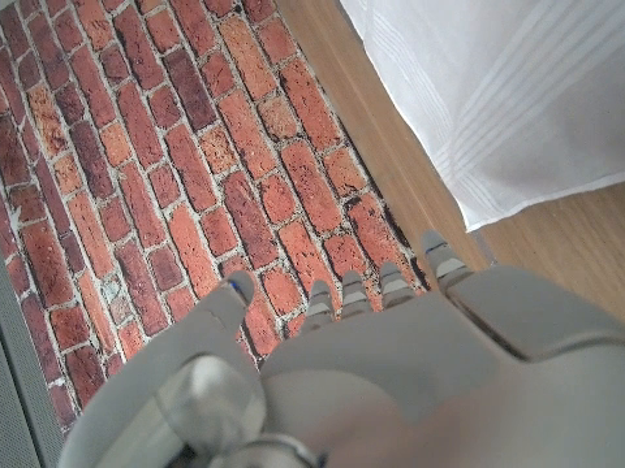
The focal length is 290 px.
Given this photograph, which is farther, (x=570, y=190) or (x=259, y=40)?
(x=259, y=40)

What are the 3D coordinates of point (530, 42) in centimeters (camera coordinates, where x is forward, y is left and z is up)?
(13.0, -9.5, 7.7)

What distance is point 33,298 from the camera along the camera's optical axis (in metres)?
0.63

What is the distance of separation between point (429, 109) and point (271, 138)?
1.320 feet

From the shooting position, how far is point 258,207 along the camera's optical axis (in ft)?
1.91

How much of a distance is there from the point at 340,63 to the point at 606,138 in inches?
13.53

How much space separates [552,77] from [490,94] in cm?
3.8

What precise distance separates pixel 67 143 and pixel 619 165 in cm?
89.5

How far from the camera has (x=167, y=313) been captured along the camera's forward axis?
593 millimetres

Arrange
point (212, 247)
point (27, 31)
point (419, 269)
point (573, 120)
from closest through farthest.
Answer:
1. point (573, 120)
2. point (419, 269)
3. point (212, 247)
4. point (27, 31)

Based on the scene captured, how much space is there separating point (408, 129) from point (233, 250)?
1.324 ft

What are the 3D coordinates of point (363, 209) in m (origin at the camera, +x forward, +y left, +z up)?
(0.556, -0.097, 0.042)

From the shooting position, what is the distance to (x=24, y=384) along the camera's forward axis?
118.4 centimetres

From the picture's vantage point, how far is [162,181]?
617mm

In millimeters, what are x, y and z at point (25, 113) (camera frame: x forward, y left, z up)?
(687, 691, 266)

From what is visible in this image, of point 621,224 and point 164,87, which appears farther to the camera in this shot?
point 164,87

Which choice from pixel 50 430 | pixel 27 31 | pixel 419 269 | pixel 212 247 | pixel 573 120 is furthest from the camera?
pixel 50 430

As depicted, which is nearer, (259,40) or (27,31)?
(259,40)

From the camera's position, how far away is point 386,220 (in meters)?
0.55

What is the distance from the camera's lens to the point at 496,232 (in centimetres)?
23.5

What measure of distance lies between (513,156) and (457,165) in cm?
5.0

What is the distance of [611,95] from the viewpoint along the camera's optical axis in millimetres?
110

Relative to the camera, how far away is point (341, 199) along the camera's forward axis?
1.848ft
